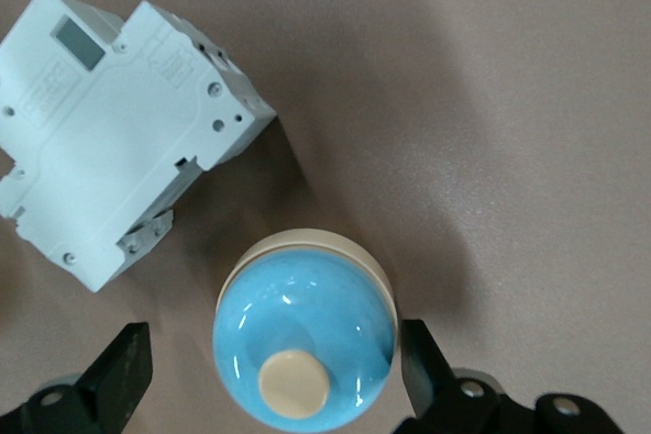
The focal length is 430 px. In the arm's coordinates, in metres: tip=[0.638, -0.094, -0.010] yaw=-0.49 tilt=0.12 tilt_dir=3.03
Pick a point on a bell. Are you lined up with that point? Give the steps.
Bell: pixel (306, 343)
Spot straight below the gripper: (275, 327)
Gap right in the picture ~ 0.016 m
Gap up in the picture ~ 0.020 m, after correcting for the viewing angle (in raw pixels, the point is below the landing spot)
Picture right, in the arm's axes = (cos(yaw), sin(yaw)) = (cos(-0.49), sin(-0.49)) = (0.882, -0.471)
Picture up, in the arm's axes = (-sin(yaw), cos(yaw)) = (0.471, 0.882)
Move = gap right * picture right + gap up * picture up = 0.016 * (0.882, -0.471) + 0.020 * (0.471, 0.882) = (0.024, 0.010) m
Target = tip + move = (0.638, -0.094) + (0.024, 0.010) = (0.662, -0.084) m
Distance to move = sqrt(0.024**2 + 0.010**2) = 0.026 m
Lined up (within 0.02 m)? 0.026 >= 0.02, so no
